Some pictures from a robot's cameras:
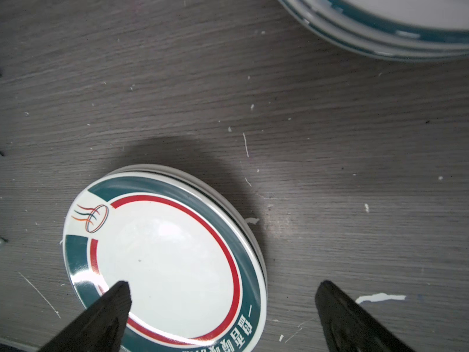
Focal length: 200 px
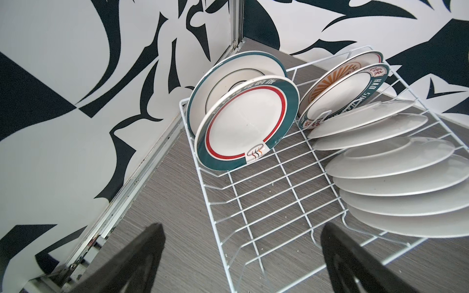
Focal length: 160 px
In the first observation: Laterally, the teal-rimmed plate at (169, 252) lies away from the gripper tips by five centimetres to the left.
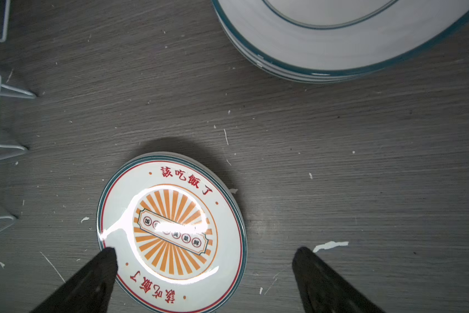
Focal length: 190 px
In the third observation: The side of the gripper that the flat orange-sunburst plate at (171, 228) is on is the left.
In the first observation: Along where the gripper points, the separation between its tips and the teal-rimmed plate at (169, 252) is five centimetres.
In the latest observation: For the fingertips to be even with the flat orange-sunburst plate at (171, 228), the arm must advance nine centimetres.
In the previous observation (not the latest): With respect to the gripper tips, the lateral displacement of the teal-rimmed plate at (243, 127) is one centimetre to the right.
